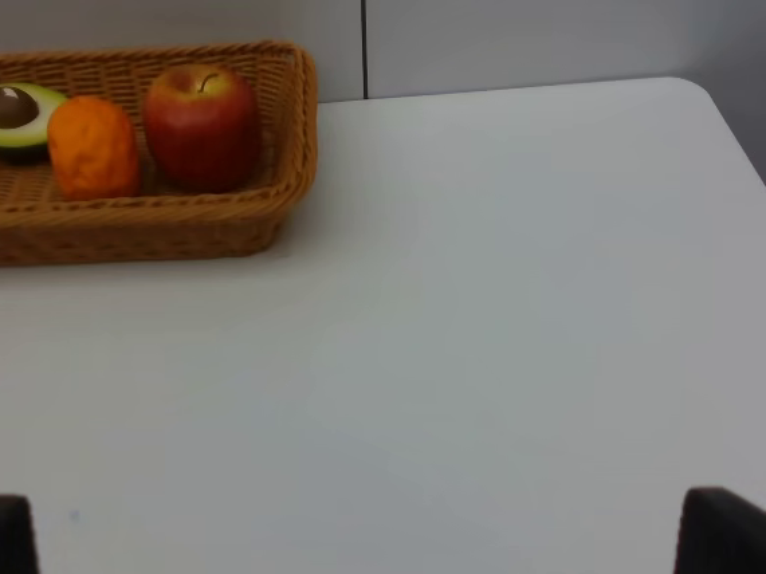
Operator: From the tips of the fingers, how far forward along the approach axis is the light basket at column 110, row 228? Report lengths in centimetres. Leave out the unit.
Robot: 39.4
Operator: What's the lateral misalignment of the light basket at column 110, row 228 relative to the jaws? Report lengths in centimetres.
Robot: left: 14.3
